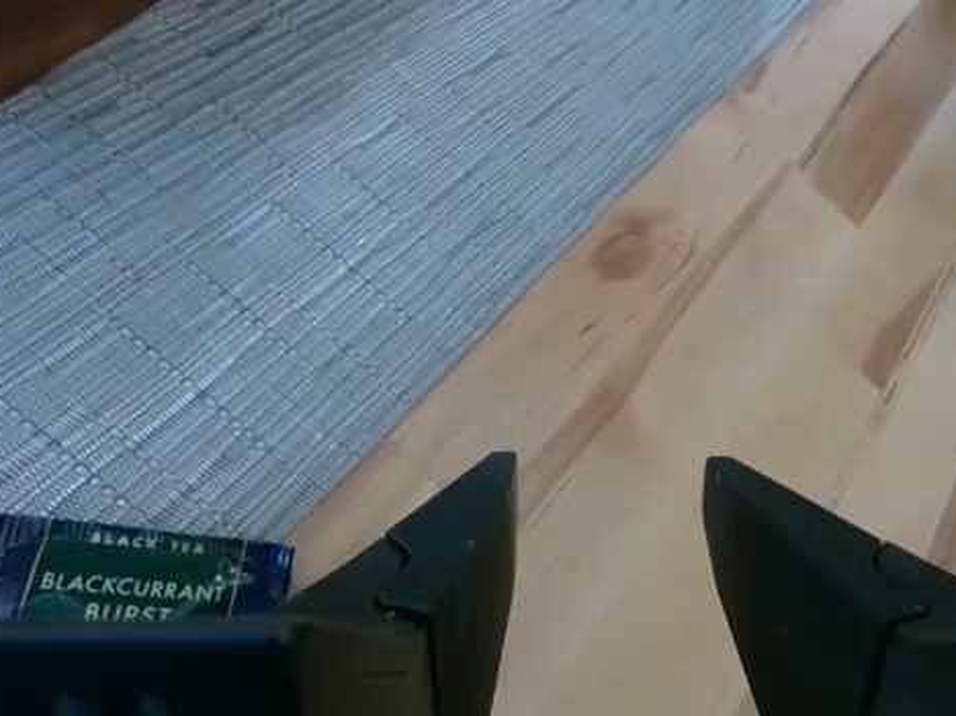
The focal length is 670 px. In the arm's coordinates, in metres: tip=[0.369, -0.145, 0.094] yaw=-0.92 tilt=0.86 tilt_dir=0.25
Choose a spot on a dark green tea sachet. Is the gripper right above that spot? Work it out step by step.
Dark green tea sachet: pixel (52, 569)
Where the gripper would land: (473, 564)
Error right in the image ~ -0.095 m
Error up in the image ~ -0.007 m
Image right, in the arm's axes = (cos(yaw), sin(yaw)) = (cos(-0.92), sin(-0.92)) = (0.606, -0.796)
Image up, in the arm's axes = (-sin(yaw), cos(yaw)) = (0.796, 0.606)
Move = error right * image right + error up * image up = -0.095 * (0.606, -0.796) + (-0.007) * (0.796, 0.606) = (-0.063, 0.071) m
Target = tip + move = (0.369, -0.145) + (-0.063, 0.071) = (0.306, -0.074) m
Length of the move = sqrt((-0.063)**2 + 0.071**2) = 0.095 m
Lined up (within 0.02 m)? 0.095 >= 0.02, so no
